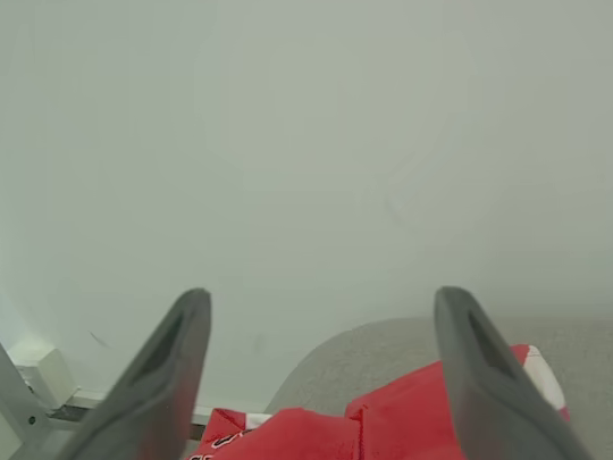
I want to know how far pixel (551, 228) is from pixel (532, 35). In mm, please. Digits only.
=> 151
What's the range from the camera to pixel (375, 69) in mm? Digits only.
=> 462
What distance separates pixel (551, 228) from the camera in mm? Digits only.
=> 454
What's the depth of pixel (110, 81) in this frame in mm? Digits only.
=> 561
